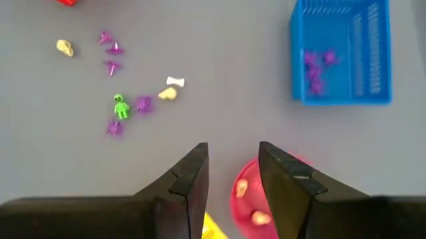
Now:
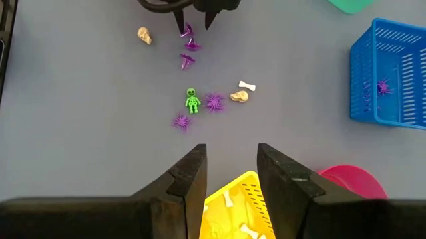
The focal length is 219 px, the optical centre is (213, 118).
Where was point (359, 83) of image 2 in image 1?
[296, 59]
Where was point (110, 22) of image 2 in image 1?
[28, 40]
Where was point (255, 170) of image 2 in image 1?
hidden
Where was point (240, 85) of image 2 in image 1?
[168, 82]
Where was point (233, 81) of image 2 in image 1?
[160, 79]
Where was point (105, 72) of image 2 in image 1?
[33, 92]
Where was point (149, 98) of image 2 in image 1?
[79, 111]
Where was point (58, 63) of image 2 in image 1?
out of view
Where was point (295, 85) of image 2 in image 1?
[229, 72]
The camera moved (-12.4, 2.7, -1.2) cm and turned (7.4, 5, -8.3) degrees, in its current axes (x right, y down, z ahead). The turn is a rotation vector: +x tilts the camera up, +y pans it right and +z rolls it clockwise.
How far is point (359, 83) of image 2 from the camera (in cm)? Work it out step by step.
In image 1: (296, 59)
Lens distortion: small
Without the rotation = (296, 59) rotated by (-7.4, -5, 8.3) degrees = (278, 100)
Parallax in x = 278 - 359 = -81 px
Pixels from centre = 278 - 213 = 65 px
Depth = (focal length × move right - pixels from centre × move ahead) / parallax = (219 × (-12.4) - 65 × (-1.2)) / (-81) = (-2715.6 - (-78)) / (-81) = -2637.6 / (-81) = 32.6 cm
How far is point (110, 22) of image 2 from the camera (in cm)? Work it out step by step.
In image 1: (28, 40)
Lens distortion: small
Without the rotation = (28, 40) rotated by (-7.4, -5, 8.3) degrees = (15, 38)
Parallax in x = 15 - 110 = -95 px
Pixels from centre = 15 - 213 = -198 px
Depth = (focal length × move right - pixels from centre × move ahead) / parallax = (219 × (-12.4) - (-198) × (-1.2)) / (-95) = (-2715.6 - 237.6) / (-95) = -2953.2 / (-95) = 31.1 cm
